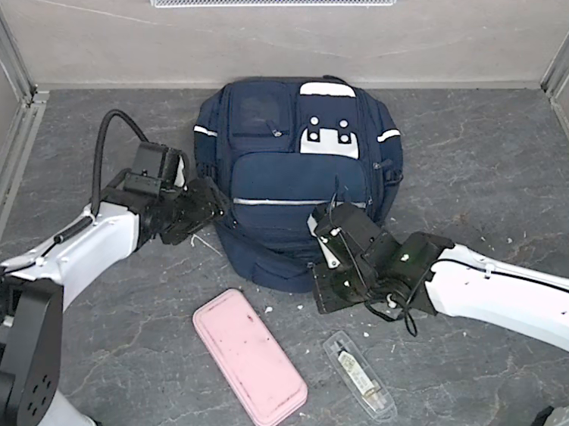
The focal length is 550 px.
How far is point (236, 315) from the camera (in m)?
0.875
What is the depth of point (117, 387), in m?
0.832
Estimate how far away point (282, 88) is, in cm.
111.2
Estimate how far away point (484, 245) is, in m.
0.990
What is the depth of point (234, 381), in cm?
81.2
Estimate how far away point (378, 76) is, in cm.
125.4
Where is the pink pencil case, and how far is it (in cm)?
(267, 382), 80.9 cm
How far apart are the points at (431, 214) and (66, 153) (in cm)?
72.8
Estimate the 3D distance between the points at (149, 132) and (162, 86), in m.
0.135
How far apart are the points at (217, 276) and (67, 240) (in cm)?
43.3
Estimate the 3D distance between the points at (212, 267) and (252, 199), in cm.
13.7
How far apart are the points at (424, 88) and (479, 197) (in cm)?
29.3
